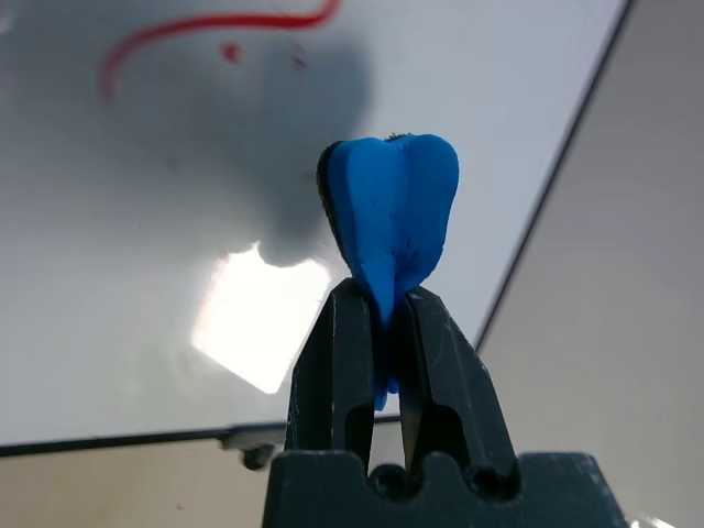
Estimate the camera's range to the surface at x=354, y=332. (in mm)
99 millimeters or so.
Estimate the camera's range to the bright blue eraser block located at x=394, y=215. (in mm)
110 millimeters or so.
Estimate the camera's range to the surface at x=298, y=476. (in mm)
61 millimeters or so.
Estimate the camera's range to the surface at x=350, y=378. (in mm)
87 millimeters or so.
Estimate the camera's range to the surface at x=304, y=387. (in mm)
86 millimeters or so.
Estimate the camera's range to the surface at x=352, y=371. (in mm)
89 millimeters or so.
